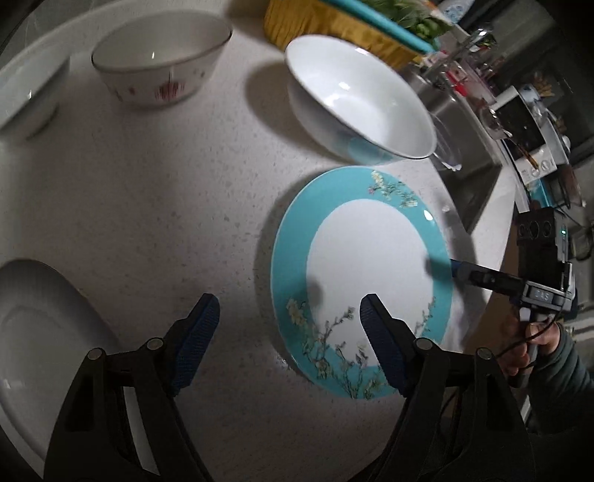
Let me know the depth of the spot at pixel (241,161). Use cm. Answer in JSON. Answer: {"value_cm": 15.9}
I'd like the distance from the camera to the spot at pixel (215,368). Use cm. Answer in JSON. Answer: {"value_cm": 11.8}
Along the viewing direction, how far away is the spot at pixel (225,287)? Use cm. Answer in JSON. Answer: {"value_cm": 13.3}
Check whether the distance from the camera to the spot at pixel (338,279) is below 28 centimeters. Answer in JSON. Answer: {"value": true}
depth of the spot at pixel (243,325)
Use cm. Answer in JSON. Answer: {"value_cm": 13.1}
Which of these two is further from the camera: the spot at pixel (254,392), the spot at pixel (398,94)? Answer in JSON. Answer: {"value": "spot at pixel (398,94)"}
